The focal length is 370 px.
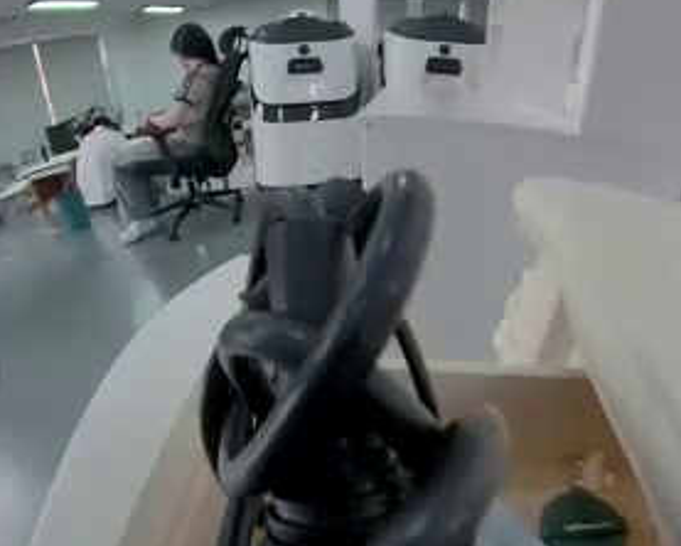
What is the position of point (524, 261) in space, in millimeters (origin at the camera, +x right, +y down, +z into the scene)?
(376, -37, 732)

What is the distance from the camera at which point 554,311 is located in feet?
0.853

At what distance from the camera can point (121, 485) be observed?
0.109 metres

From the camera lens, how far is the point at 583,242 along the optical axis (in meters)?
0.182

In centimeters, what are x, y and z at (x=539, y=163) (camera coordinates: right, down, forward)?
(34.6, -21.2, 63.3)

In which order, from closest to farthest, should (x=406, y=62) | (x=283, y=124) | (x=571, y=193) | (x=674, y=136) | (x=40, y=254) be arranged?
(x=571, y=193)
(x=674, y=136)
(x=406, y=62)
(x=283, y=124)
(x=40, y=254)

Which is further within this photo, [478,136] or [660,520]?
[478,136]

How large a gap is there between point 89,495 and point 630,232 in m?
0.301

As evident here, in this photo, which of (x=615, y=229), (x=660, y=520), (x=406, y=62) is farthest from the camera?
(x=406, y=62)

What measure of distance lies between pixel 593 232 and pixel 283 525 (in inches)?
8.51

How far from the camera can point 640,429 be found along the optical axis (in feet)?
0.304

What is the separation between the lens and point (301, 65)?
1.954 metres

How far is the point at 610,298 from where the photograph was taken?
0.457 feet

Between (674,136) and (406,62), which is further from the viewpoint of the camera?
(406,62)

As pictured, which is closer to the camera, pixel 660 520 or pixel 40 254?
pixel 660 520

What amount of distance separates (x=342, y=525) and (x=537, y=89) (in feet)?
4.816

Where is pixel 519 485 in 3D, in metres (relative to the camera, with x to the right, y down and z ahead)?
(0.119, 0.135, 0.199)

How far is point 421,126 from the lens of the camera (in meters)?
0.650

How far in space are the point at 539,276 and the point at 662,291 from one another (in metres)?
0.138

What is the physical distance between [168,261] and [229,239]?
37.6cm

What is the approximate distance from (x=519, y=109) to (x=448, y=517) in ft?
3.049

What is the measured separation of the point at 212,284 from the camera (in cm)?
21.9

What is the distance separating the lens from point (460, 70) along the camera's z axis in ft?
5.871
